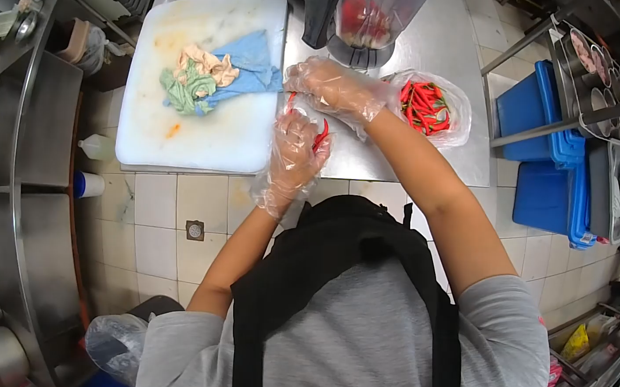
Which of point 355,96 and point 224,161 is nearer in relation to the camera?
point 355,96

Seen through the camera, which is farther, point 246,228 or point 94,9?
point 94,9

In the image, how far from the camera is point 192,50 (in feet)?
1.40

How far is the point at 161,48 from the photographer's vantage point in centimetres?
45.1

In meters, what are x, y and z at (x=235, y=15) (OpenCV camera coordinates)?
(-0.146, -0.365, 0.448)

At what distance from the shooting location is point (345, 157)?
0.48 meters

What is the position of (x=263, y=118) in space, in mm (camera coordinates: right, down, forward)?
(-81, -132, 458)

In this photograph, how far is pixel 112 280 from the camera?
1393 millimetres

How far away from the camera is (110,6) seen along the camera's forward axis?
3.044 feet

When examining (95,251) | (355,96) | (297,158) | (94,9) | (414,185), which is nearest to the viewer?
(414,185)

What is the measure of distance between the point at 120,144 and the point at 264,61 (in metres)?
0.35

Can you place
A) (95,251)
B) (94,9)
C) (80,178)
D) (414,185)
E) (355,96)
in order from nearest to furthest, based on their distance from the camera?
(414,185) → (355,96) → (94,9) → (80,178) → (95,251)

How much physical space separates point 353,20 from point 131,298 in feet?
6.08

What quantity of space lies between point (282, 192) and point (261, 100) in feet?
0.56

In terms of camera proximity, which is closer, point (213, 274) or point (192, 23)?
point (213, 274)

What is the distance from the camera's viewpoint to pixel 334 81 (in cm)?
39.3

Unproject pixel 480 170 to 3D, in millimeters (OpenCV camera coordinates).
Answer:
(358, -44, 479)

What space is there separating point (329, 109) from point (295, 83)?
76 millimetres

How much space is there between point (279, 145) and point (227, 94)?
0.467 feet

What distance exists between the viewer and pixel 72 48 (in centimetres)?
78.0

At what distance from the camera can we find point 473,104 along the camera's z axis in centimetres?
47.3

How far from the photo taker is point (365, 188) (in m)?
1.38

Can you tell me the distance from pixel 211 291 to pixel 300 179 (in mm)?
224
